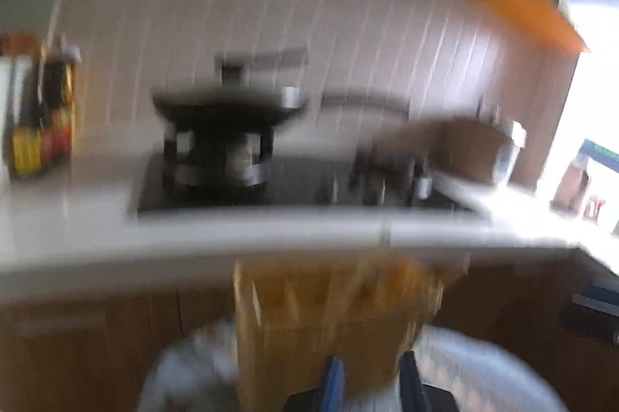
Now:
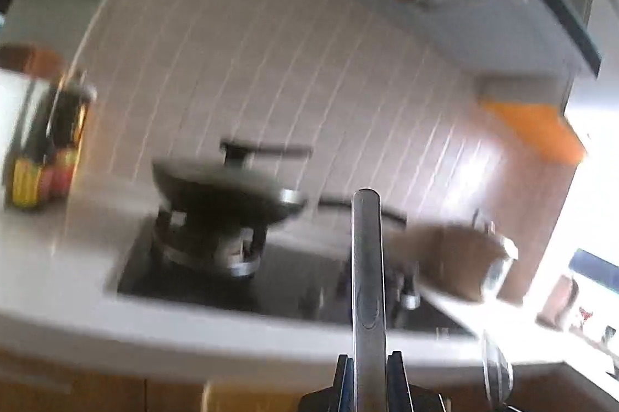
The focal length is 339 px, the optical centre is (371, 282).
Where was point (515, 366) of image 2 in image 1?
[533, 249]
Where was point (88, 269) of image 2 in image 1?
[103, 206]
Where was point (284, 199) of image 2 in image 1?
[287, 103]
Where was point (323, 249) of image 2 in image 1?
[331, 154]
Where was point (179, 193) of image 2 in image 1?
[181, 116]
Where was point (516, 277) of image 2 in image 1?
[526, 163]
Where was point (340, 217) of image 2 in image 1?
[344, 115]
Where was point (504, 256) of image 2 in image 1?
[512, 144]
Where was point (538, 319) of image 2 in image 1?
[553, 203]
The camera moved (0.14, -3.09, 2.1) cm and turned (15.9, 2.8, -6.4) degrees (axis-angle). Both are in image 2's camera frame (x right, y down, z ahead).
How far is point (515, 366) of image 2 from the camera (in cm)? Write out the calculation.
Same point in image 1: (533, 249)
Lens distortion: too large to triangulate
Depth by eye ≈ 72.4 cm
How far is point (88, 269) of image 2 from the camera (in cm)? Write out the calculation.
Same point in image 1: (103, 206)
Lens distortion: too large to triangulate
Depth by eye ≈ 34.3 cm
